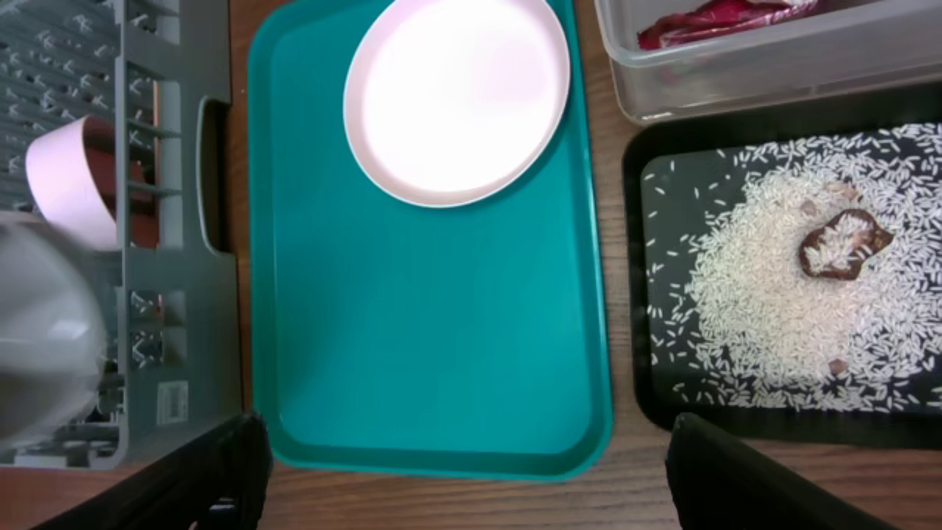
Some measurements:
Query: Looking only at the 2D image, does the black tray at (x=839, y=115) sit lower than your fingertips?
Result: No.
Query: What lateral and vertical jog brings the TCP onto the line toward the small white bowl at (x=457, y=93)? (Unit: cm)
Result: Left 1.0 cm; up 3.6 cm.
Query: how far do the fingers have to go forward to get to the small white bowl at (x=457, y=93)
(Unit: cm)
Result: 32.8 cm.
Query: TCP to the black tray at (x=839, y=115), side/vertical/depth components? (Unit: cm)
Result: Right 22.3 cm; up 3.4 cm; forward 22.6 cm.
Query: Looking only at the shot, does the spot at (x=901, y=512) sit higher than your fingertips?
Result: No.
